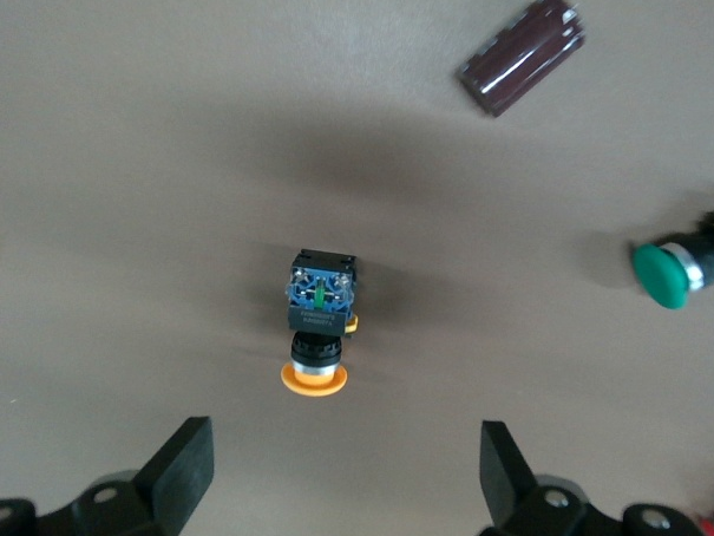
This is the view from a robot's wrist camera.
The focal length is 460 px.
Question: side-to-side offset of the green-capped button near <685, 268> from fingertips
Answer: right: 16.9 centimetres

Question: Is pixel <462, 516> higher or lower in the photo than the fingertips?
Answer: lower

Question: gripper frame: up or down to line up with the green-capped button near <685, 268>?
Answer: up

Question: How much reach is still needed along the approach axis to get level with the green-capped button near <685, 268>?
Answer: 7.6 centimetres

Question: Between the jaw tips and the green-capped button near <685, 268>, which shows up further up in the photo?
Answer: the green-capped button near <685, 268>

